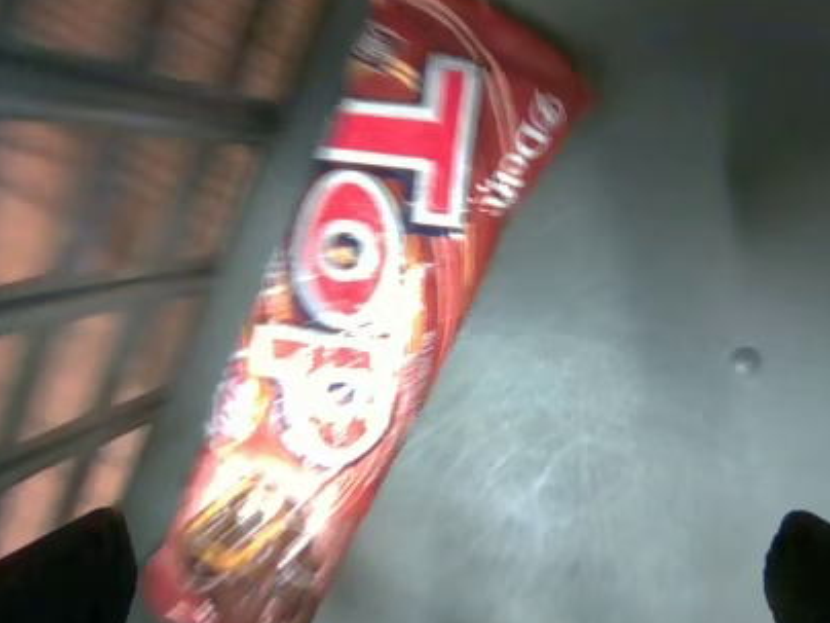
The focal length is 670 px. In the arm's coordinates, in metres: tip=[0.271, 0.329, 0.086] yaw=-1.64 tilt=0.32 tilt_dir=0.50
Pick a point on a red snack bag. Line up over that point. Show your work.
Red snack bag: pixel (469, 95)
Where the gripper would land: (490, 397)
Error right in the image ≈ -0.004 m
Error up in the image ≈ 0.068 m
Image right, in the arm's axes = (cos(yaw), sin(yaw)) = (cos(-1.64), sin(-1.64)) = (-0.069, -0.998)
Image up, in the arm's axes = (-sin(yaw), cos(yaw)) = (0.998, -0.069)
Move = error right * image right + error up * image up = -0.004 * (-0.069, -0.998) + 0.068 * (0.998, -0.069) = (0.068, -0.001) m
Target = tip + move = (0.271, 0.329) + (0.068, -0.001) = (0.339, 0.328) m
Length of the move = sqrt(0.068^2 + (-0.001)^2) = 0.068 m
Lined up already (within 0.02 m)? 0.068 >= 0.02, so no
